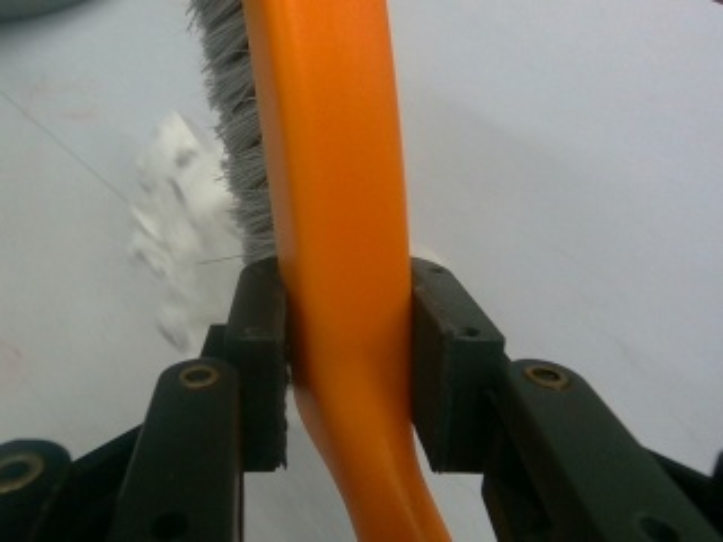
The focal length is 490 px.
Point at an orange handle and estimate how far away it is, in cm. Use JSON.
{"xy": [319, 41], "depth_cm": 7.9}
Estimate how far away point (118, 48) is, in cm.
30.2
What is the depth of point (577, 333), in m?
0.20
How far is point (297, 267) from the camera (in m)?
0.09
